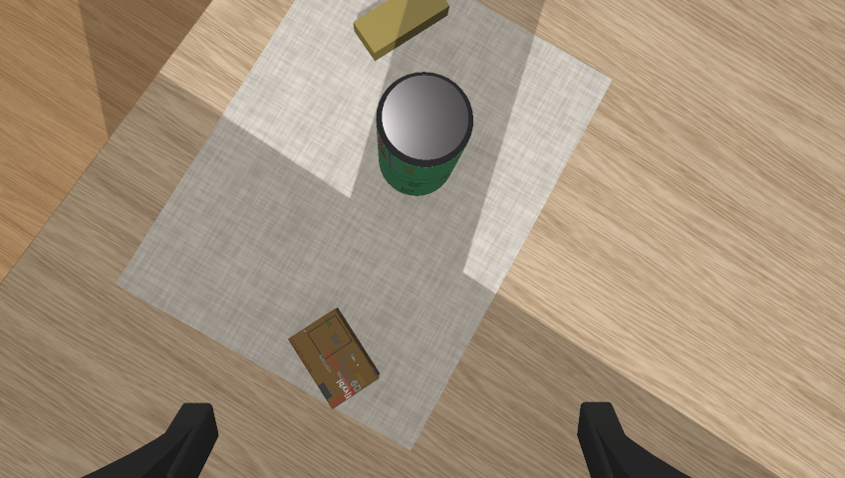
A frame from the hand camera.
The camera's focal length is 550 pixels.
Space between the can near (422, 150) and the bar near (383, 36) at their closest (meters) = 0.064
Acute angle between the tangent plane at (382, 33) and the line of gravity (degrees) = 90
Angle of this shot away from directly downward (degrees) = 6
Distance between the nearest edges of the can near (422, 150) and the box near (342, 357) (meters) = 0.113
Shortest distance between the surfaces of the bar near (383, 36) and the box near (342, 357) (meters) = 0.222
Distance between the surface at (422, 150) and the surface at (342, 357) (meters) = 0.181
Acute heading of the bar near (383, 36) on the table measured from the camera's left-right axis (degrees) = 34
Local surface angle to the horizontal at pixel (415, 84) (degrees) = 0
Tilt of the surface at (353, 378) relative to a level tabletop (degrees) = 0
